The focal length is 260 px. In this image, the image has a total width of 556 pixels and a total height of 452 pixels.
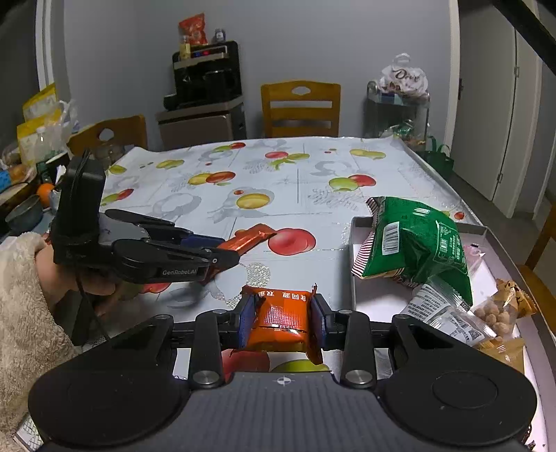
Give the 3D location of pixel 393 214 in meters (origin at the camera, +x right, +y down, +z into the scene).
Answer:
(0.104, -0.022, 0.230)

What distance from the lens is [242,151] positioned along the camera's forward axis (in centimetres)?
64.0

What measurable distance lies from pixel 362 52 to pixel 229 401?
1.626 metres

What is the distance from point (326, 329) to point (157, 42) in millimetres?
1838

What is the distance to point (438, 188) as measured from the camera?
40.3cm

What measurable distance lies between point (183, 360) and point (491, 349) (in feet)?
0.838

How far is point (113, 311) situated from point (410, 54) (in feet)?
5.711

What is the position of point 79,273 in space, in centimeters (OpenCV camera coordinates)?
(-16.6, 2.9, 16.1)

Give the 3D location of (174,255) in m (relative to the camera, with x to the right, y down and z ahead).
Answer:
(-0.091, 0.015, 0.203)

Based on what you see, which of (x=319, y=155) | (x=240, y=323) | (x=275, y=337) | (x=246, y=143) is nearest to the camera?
(x=240, y=323)

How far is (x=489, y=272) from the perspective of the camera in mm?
242

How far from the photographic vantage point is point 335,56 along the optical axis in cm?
119.1

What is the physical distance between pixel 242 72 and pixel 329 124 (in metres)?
0.599

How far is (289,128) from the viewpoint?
1344 millimetres

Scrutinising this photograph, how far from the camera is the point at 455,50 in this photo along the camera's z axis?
1.026m

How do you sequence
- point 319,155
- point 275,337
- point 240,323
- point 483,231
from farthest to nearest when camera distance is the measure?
point 319,155 → point 483,231 → point 275,337 → point 240,323

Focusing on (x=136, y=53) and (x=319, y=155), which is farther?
(x=136, y=53)

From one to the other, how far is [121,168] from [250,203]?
482 mm

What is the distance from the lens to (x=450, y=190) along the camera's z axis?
14.55 inches

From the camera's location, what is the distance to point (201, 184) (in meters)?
0.488

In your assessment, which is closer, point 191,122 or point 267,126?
point 191,122

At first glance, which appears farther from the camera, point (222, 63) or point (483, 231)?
point (222, 63)

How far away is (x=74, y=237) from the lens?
0.482 ft
